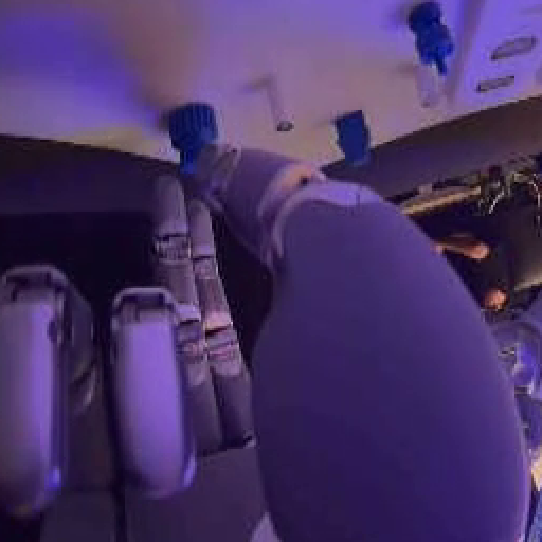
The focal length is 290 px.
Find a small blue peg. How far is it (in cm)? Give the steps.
Position in the image: (193, 123)
Endpoints: (171, 144), (217, 127)
Apparent span = sqrt((217 - 171)^2 + (144 - 127)^2) = 49 px
Actual span: about 2.1 cm
Depth = focal length * actual span / apparent span = 290 * 2.1 / 49 = 12.4 cm
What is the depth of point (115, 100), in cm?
9.2
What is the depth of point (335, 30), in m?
0.089
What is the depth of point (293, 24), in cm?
8.2
